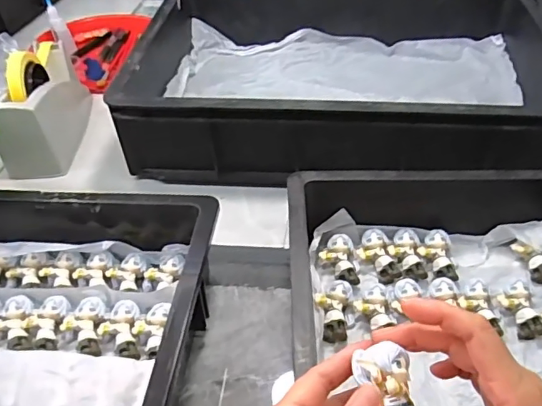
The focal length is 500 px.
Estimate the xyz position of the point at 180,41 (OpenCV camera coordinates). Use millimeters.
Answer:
(-143, -258, 841)

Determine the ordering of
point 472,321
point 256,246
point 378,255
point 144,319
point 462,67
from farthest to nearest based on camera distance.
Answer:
point 462,67, point 256,246, point 378,255, point 144,319, point 472,321

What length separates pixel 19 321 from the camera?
1.554ft

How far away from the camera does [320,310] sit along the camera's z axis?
46.5 centimetres

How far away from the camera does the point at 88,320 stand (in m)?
0.472

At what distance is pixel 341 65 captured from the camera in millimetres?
870

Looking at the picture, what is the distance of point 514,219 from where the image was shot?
0.539 m

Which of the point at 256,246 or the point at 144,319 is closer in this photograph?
the point at 144,319

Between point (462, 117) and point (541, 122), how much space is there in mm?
91

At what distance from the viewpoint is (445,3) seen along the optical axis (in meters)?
0.845

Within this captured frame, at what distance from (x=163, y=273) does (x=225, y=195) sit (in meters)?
0.160

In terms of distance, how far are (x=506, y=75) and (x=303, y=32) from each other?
35.1 cm

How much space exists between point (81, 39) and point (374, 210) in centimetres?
68.4

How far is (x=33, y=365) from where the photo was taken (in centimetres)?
42.9

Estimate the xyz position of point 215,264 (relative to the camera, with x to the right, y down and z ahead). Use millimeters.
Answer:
(-61, 69, 559)

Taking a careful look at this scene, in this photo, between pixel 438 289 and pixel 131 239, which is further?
pixel 131 239

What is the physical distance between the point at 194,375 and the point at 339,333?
13.9cm

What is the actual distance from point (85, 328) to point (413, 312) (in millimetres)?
320

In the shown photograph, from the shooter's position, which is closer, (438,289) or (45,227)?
(438,289)

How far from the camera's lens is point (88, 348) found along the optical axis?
45.9 centimetres

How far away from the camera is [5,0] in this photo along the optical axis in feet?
3.166

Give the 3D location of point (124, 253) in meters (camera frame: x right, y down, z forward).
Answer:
(-0.150, 0.053, 0.530)

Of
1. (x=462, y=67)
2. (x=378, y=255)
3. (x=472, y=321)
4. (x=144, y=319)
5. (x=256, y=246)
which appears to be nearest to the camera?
(x=472, y=321)
